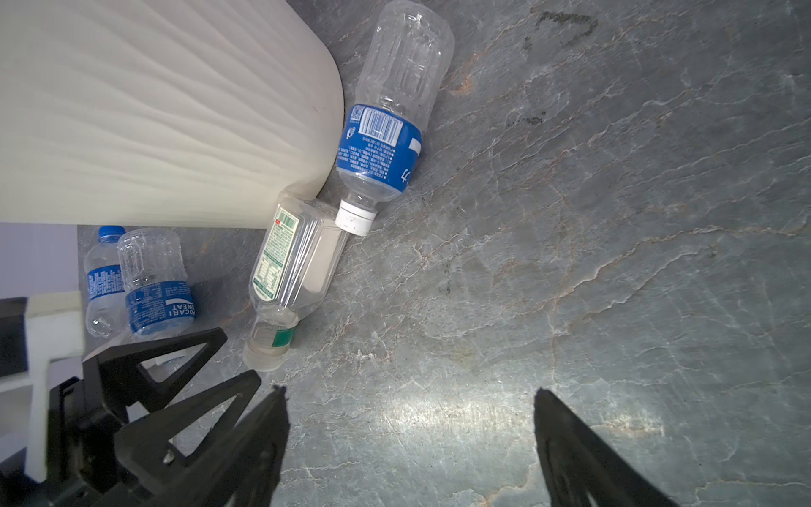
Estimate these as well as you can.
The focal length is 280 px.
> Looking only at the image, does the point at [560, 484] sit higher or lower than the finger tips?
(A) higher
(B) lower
B
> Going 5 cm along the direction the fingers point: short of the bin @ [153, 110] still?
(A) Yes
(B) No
A
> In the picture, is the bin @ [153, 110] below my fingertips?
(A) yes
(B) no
B
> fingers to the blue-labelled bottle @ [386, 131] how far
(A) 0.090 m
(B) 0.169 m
B
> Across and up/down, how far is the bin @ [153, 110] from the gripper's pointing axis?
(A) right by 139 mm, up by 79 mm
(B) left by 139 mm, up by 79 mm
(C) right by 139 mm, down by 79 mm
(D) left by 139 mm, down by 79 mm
B
